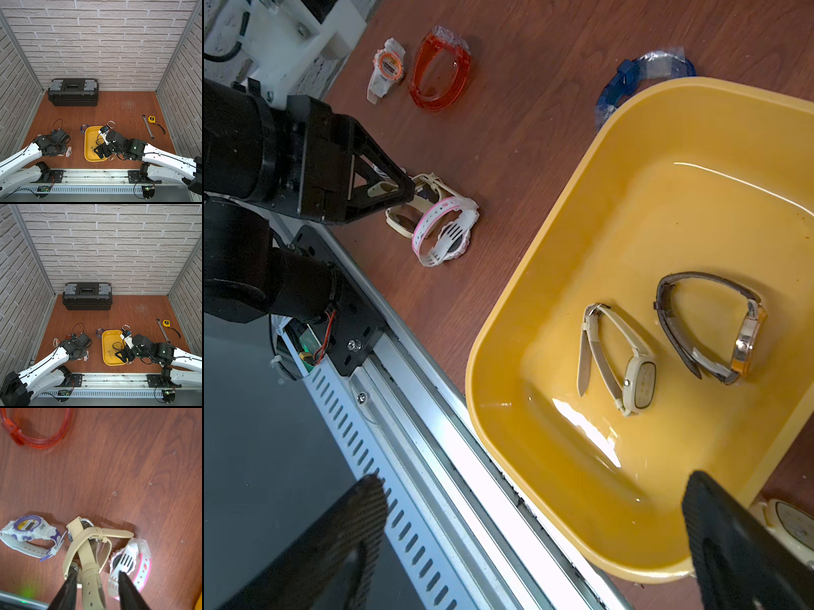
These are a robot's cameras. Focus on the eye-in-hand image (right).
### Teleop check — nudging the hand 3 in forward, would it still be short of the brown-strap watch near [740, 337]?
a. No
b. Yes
b

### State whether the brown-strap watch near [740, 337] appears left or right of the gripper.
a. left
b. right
b

